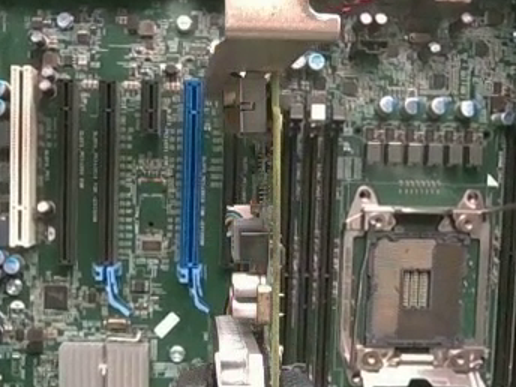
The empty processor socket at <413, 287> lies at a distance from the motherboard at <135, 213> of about 15 cm.
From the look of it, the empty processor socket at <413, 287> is 31 cm from the camera.
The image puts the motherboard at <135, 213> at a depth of 29 cm.
